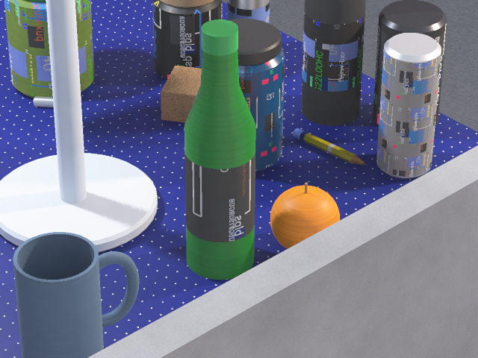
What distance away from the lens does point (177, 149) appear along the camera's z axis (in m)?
1.526

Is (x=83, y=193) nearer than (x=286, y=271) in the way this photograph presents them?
No

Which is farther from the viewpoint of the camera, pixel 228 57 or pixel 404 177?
pixel 404 177

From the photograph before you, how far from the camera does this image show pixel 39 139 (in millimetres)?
1541

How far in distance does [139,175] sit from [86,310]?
10.94 inches

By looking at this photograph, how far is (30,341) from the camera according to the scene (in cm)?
122.0

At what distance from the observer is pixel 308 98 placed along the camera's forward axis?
1560 mm

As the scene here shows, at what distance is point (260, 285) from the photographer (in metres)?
0.675

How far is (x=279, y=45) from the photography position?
143.7 cm

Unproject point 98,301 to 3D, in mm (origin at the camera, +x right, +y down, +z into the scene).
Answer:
(-111, 97, 1219)

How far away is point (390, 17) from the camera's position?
59.00 inches

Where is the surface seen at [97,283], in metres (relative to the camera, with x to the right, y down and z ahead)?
(-0.110, 0.082, 1.210)

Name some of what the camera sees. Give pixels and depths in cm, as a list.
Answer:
- pencil [327,147]: 151.7 cm
- mug [66,302]: 119.0 cm

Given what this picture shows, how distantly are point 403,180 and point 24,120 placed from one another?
0.390 meters

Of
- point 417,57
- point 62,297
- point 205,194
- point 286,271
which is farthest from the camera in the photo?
point 417,57

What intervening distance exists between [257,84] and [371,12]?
186.2cm

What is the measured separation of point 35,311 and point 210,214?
7.50 inches

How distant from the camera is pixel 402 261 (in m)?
0.730
